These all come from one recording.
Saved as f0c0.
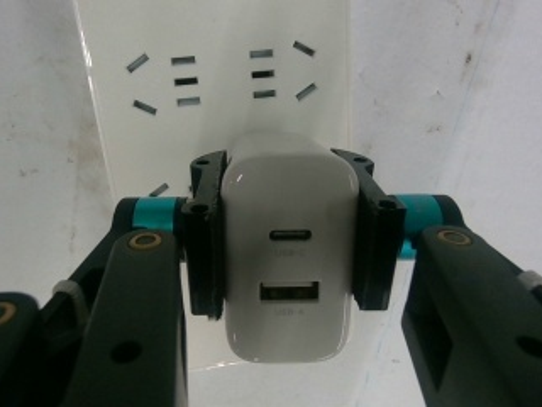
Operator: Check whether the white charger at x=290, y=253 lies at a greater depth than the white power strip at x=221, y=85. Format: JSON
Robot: {"result": false}
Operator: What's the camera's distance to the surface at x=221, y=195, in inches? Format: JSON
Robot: {"result_in": 3.5}
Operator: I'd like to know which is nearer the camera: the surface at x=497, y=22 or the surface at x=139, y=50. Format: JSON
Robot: {"result": "surface at x=139, y=50"}
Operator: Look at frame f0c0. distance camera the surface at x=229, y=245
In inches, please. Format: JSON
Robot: {"result_in": 3.5}
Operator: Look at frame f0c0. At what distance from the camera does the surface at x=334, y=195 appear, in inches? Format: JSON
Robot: {"result_in": 3.4}
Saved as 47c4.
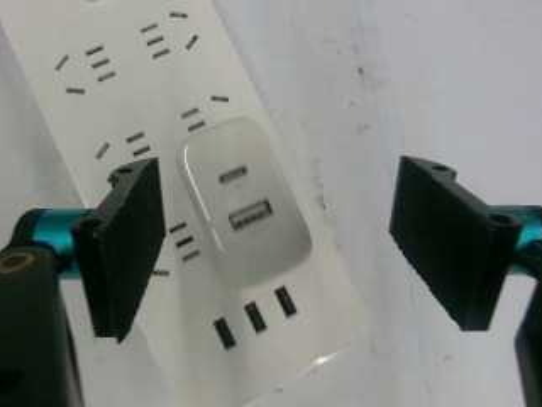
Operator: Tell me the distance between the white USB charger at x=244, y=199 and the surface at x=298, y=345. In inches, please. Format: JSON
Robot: {"result_in": 2.5}
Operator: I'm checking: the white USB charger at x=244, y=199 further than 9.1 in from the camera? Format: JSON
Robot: {"result": false}
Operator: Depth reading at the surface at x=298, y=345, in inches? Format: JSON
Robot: {"result_in": 6.0}
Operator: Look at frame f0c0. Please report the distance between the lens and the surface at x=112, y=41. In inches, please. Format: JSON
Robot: {"result_in": 4.4}
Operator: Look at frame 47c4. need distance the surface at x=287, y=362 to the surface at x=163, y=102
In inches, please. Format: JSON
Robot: {"result_in": 4.7}
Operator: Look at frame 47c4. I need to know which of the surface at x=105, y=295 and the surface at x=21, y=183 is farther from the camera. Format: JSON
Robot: {"result": "surface at x=21, y=183"}
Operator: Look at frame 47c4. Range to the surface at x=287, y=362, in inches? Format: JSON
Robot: {"result_in": 5.9}
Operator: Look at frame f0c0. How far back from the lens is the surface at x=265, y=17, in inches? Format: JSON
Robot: {"result_in": 4.6}
